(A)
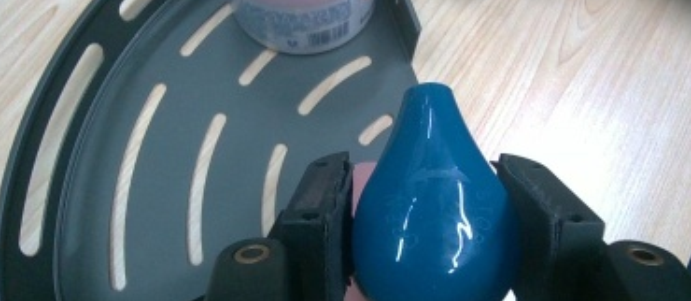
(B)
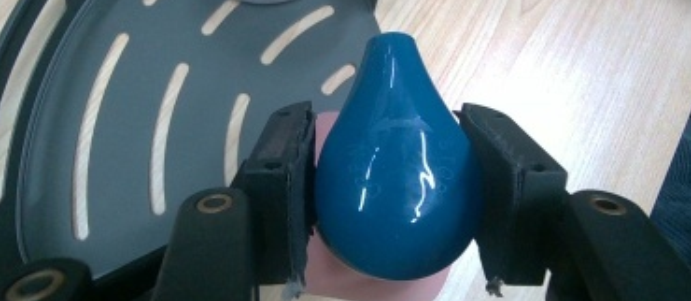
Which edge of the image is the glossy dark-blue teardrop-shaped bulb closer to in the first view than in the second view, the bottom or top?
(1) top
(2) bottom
2
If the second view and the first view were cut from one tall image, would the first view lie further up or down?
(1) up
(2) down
1
